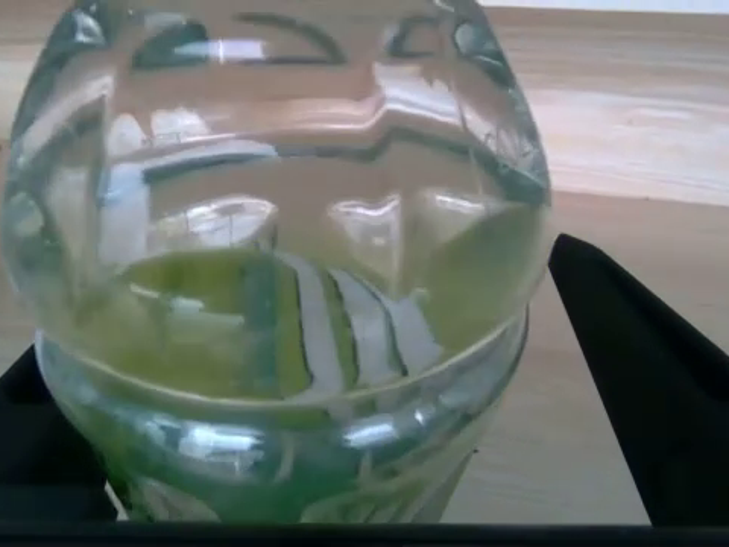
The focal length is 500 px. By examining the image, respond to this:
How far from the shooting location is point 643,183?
17.99 inches

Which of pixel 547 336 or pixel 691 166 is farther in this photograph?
pixel 691 166

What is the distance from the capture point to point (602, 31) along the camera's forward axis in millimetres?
393

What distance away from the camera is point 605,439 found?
0.249 meters

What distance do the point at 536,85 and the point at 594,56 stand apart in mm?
45

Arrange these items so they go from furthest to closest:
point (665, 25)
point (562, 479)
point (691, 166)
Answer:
point (691, 166) → point (665, 25) → point (562, 479)

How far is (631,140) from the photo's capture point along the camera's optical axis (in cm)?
43.8

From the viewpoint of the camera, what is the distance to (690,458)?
3.10 inches

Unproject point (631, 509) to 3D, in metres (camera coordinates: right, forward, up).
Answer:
(0.113, 0.221, -0.101)

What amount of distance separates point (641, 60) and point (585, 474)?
1.076 ft

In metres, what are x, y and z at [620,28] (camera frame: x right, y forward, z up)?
(0.193, 0.390, 0.186)

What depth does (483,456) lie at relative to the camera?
235 millimetres

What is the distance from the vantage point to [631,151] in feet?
1.454

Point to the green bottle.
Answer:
(281, 274)

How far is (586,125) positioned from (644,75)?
2.07 inches

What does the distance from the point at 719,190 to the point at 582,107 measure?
143 mm

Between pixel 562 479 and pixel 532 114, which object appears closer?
pixel 562 479

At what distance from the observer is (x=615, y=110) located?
425 mm
